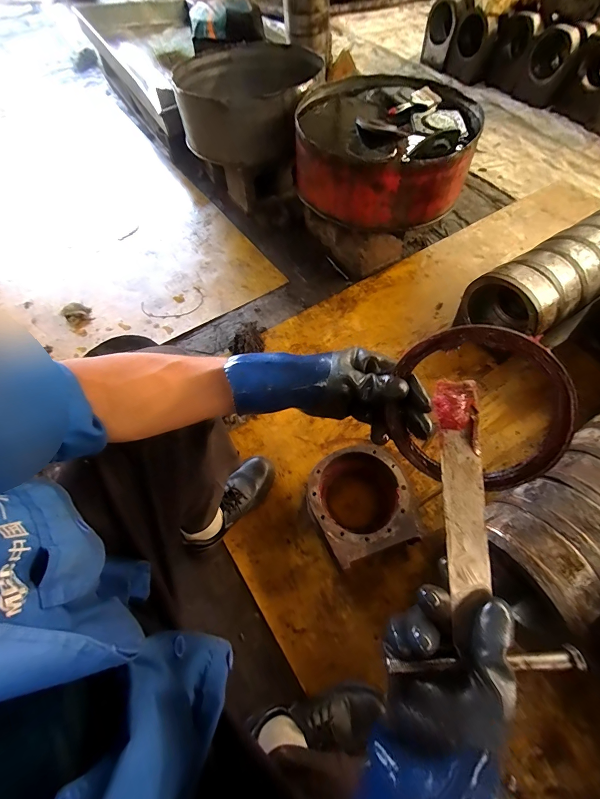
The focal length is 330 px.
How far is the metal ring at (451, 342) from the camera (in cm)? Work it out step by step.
Edge pixels: (384, 408), (577, 408)
True size ≈ 17.9 cm
Size in the image = 577 − 384 = 193 px
Depth = focal length × true size / size in the image = 330 × 17.9 / 193 = 30.6 cm
